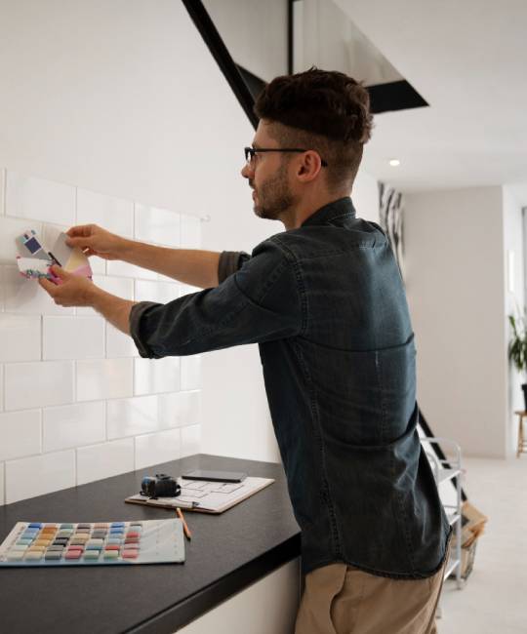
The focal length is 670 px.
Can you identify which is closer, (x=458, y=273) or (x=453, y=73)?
(x=453, y=73)

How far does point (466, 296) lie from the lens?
22.2 ft

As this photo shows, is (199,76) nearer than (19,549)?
No

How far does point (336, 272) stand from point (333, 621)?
597 mm

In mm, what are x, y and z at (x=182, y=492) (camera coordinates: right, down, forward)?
(-189, 412, 1565)

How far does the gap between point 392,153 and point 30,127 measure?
168 inches

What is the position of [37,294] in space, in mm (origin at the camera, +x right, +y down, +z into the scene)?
(-530, -54, 1563)

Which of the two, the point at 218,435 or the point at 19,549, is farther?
the point at 218,435

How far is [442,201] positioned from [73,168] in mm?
5802

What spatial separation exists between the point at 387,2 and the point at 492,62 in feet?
3.16

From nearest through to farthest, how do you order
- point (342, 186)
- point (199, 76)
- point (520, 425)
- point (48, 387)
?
1. point (342, 186)
2. point (48, 387)
3. point (199, 76)
4. point (520, 425)

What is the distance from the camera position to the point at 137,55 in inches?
77.4

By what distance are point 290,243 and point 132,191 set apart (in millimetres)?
948

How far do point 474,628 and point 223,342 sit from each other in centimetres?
250

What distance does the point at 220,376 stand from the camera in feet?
8.24

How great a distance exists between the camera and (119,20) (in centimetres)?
190

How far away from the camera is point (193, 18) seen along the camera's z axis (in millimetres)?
2264

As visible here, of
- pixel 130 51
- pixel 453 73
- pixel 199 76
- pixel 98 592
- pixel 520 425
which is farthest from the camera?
pixel 520 425

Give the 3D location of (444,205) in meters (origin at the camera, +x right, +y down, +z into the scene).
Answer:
(1.89, -1.16, 6.94)

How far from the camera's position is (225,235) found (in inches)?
101

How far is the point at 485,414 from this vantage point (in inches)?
261

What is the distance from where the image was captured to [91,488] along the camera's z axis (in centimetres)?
164

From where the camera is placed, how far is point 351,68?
457 centimetres
